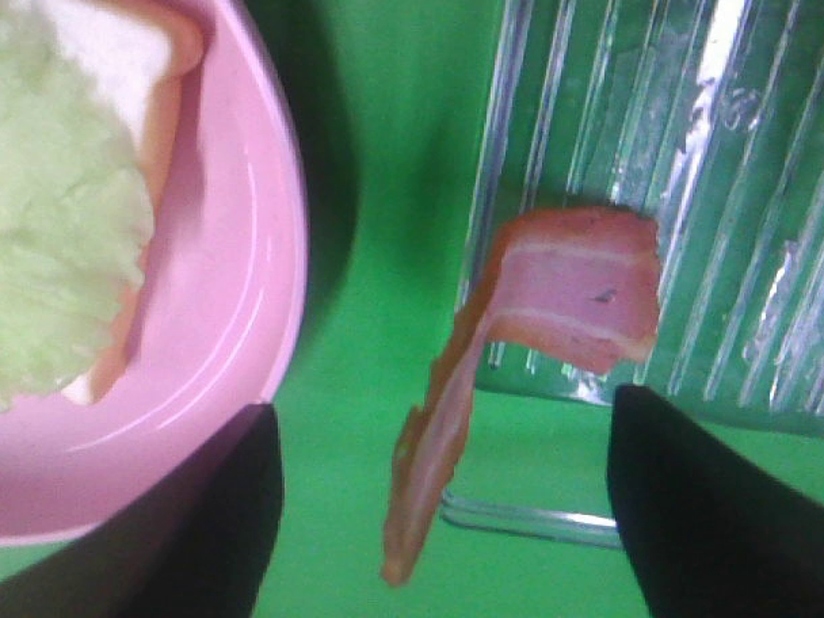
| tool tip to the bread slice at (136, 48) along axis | 6 centimetres |
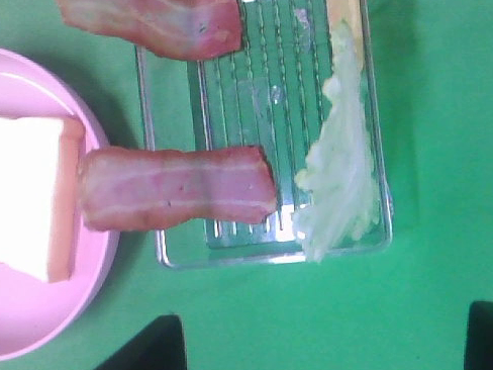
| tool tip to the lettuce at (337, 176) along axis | 11 centimetres |
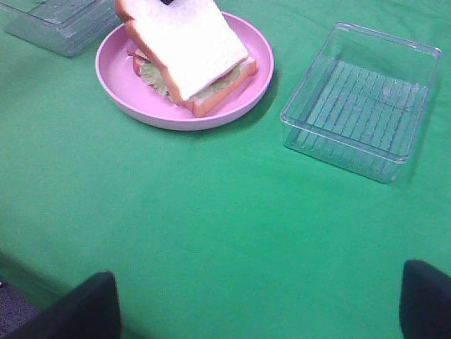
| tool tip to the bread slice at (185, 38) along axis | 39 centimetres |
